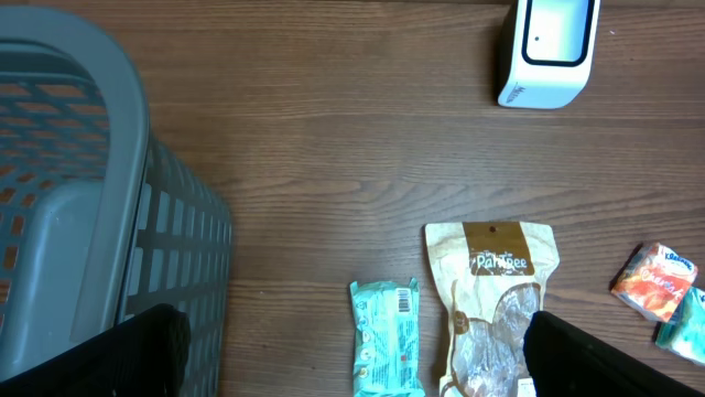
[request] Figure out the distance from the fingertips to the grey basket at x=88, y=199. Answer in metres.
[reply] 0.423
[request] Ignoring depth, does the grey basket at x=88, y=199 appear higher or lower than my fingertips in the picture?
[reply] higher
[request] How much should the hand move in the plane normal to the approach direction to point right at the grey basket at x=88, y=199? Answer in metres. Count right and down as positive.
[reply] -0.297, 0.101
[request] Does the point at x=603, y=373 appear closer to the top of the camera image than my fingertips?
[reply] no
